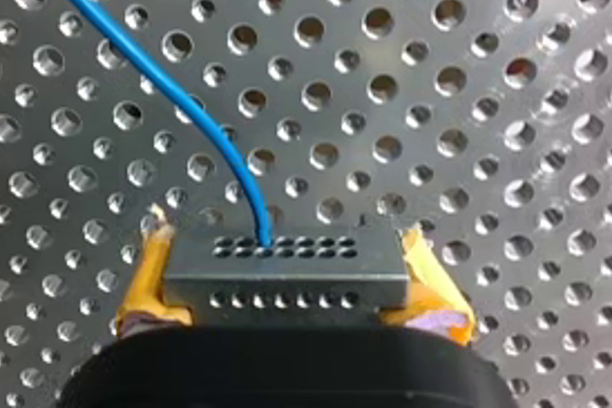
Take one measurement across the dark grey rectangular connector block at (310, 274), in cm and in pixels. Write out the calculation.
Actual size ≈ 4.0 cm
Endpoints: (165, 281), (404, 270)
Size in pixels = √((404 - 165)² + (281 - 270)²) = 239 px
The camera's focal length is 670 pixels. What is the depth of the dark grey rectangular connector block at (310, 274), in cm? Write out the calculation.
Distance from the camera = focal length · actual size / size in pixels = 670 · 4.0 / 239 = 11.2 cm
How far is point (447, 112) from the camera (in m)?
0.21
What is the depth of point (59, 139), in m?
0.22
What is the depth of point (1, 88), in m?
0.21
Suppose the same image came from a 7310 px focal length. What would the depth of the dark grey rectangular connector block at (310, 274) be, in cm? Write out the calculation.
Distance from the camera = focal length · actual size / size in pixels = 7310 · 4.0 / 239 = 122.3 cm
